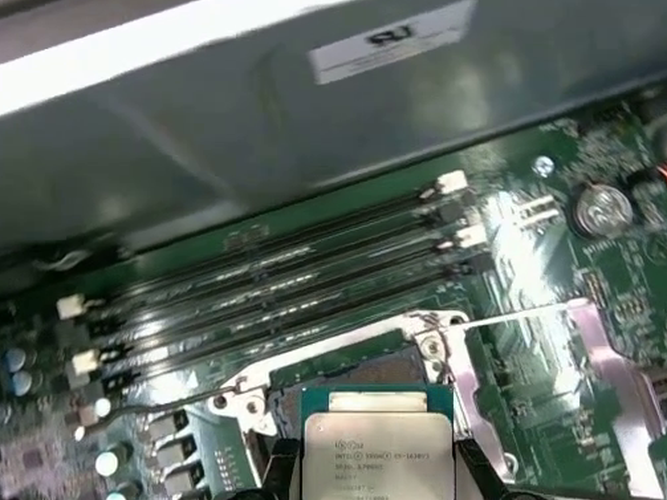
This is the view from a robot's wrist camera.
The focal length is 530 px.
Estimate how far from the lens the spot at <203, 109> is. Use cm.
10.2
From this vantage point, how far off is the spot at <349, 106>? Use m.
0.126
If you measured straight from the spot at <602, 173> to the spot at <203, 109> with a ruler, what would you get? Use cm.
16.5
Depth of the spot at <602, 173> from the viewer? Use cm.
20.3
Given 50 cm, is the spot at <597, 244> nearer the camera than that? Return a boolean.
True
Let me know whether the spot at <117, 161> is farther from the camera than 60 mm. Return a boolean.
True
